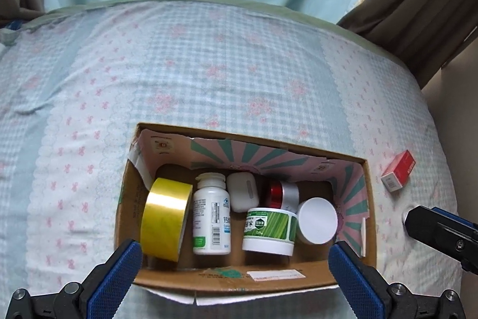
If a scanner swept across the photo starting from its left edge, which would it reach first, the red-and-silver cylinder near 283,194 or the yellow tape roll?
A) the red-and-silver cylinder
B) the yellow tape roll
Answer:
B
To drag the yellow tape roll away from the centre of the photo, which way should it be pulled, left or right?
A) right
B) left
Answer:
B
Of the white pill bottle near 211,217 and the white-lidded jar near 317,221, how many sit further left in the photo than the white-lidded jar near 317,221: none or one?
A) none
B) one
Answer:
B
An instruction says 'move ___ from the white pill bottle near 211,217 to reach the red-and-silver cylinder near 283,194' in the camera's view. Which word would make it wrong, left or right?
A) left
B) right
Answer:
A
